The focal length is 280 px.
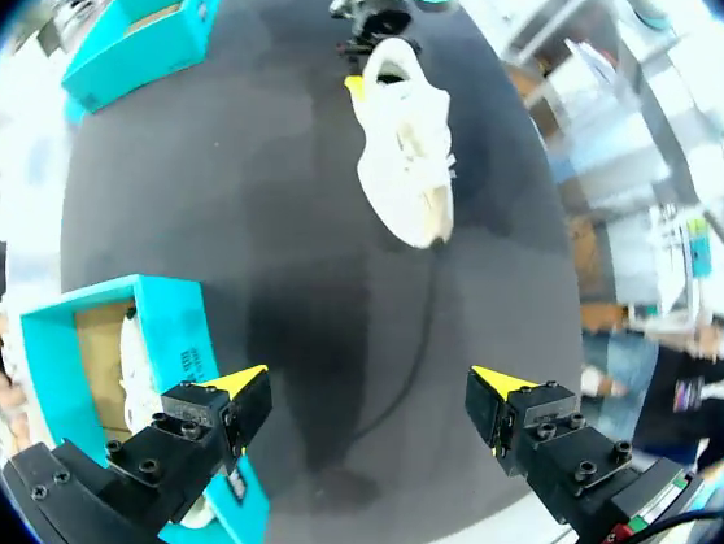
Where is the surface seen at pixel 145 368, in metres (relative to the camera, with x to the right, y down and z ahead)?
(-0.243, 0.109, 0.223)

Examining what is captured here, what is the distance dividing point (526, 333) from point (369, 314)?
0.897 ft

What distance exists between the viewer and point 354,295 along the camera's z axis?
13.93 inches

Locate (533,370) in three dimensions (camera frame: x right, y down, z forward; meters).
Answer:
(0.302, 0.177, 0.394)

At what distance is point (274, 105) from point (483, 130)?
357 millimetres

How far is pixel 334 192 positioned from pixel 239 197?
131 millimetres

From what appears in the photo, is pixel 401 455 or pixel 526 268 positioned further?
pixel 526 268

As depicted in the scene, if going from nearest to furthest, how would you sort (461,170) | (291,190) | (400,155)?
(400,155), (291,190), (461,170)

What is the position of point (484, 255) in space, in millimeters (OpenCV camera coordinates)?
(187, -25, 390)

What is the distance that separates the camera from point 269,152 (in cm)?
34.7

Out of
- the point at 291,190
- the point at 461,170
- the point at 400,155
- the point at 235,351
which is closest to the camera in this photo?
the point at 400,155

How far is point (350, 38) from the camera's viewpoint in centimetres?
38.3

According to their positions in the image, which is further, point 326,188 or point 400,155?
point 326,188

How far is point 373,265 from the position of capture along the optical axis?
0.36m

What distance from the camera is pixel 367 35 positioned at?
11.57 inches

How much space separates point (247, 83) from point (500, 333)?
578 millimetres

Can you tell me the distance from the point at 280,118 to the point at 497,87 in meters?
0.44

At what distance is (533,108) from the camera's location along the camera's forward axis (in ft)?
3.42

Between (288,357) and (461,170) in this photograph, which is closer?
(288,357)

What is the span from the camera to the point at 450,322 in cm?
37.3

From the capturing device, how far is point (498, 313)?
1.273 feet

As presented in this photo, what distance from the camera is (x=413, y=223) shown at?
316 mm

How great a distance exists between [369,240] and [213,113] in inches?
12.71
